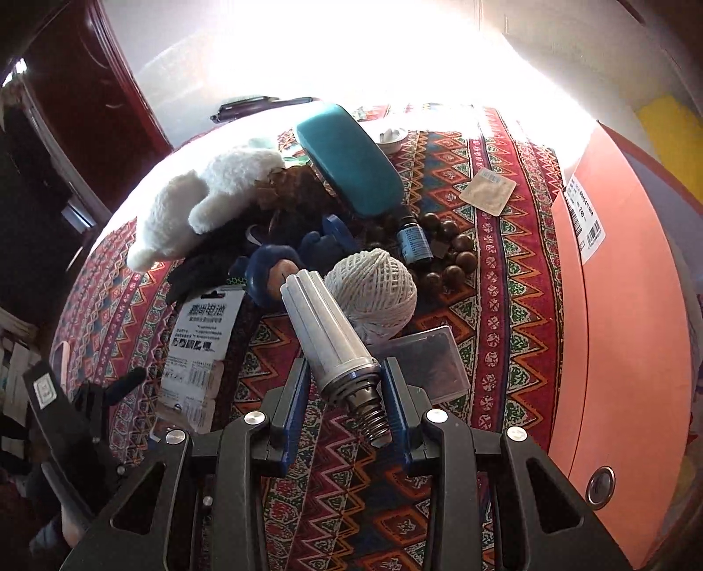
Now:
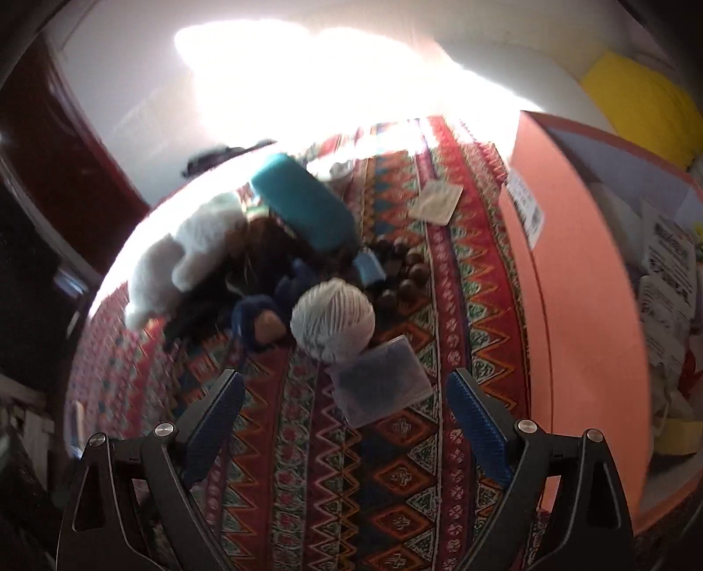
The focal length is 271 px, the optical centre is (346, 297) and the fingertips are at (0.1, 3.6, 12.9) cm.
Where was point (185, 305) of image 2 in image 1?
[197, 252]
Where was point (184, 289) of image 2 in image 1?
[200, 231]
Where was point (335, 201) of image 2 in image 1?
[384, 165]
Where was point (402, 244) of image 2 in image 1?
[452, 226]
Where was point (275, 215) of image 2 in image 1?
[315, 168]
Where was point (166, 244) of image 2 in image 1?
[188, 181]
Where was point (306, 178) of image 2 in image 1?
[358, 134]
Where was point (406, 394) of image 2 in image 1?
[439, 390]
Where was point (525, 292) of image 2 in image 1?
[567, 306]
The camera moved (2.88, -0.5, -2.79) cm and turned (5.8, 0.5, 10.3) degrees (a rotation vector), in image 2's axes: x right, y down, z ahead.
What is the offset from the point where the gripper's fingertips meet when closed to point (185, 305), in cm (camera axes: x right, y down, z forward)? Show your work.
Same point in image 1: (197, 252)
Lens distortion: too large to triangulate
Depth ≈ 28.7 cm
Right of the camera ≈ -19.5 cm
Down from the camera ≈ 0.9 cm
From the fingertips = (right, down, depth) - fingertips = (-19.5, 0.9, 28.7) - (0.1, 3.6, 12.9) = (-19.6, -2.7, 15.8) cm
Would the fingertips close on that exact spot? no
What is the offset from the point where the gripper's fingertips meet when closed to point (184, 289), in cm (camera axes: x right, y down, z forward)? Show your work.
Same point in image 1: (200, 231)
Lens distortion: too large to triangulate
Depth ≈ 25.7 cm
Right of the camera ≈ -17.6 cm
Down from the camera ≈ -0.9 cm
From the fingertips = (right, down, depth) - fingertips = (-17.6, -0.9, 25.7) - (0.1, 3.6, 12.9) = (-17.7, -4.5, 12.8) cm
Would the fingertips close on that exact spot? no
